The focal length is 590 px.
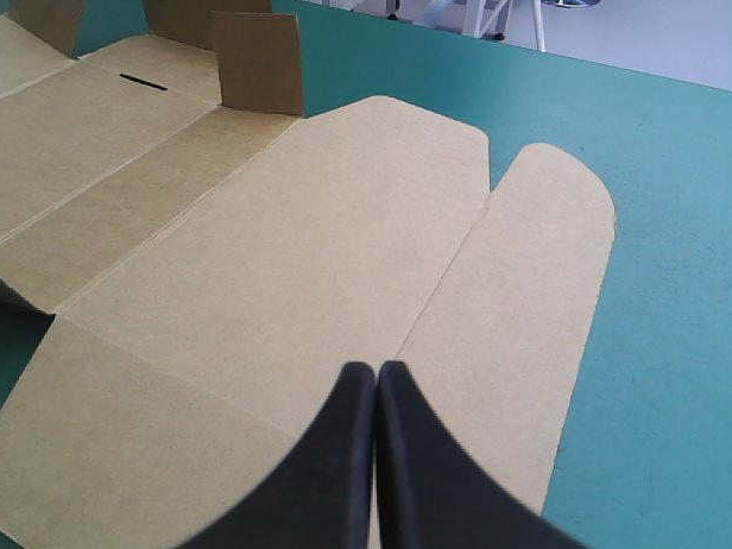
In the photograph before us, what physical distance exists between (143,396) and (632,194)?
1.341 feet

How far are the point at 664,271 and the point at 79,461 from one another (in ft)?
1.27

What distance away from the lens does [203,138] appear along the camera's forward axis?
0.51 m

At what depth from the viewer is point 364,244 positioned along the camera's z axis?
0.42 m

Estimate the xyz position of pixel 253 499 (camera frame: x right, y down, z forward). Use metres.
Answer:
(-0.014, 0.027, 0.073)

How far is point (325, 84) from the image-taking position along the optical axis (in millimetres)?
608

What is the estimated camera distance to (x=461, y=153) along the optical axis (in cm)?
52.5

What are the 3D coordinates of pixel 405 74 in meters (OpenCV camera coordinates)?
(0.044, -0.221, 0.641)

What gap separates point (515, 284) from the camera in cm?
40.3

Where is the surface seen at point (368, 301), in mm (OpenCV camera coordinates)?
(2, 17, 381)

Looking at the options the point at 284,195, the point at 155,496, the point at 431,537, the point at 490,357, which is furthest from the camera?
the point at 284,195

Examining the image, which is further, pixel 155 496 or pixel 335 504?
pixel 155 496

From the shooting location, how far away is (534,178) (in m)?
0.50

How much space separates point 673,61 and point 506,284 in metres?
2.39

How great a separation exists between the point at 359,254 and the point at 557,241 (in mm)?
152

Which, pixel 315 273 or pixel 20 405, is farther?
pixel 315 273

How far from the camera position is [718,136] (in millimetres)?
583

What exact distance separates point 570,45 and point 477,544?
2.66 m

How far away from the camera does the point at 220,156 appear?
1.616ft

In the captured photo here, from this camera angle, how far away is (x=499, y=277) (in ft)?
1.34

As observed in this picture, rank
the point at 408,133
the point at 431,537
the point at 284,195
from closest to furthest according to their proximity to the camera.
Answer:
the point at 431,537 → the point at 284,195 → the point at 408,133

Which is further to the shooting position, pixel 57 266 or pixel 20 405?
pixel 57 266

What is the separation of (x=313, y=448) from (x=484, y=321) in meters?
0.30
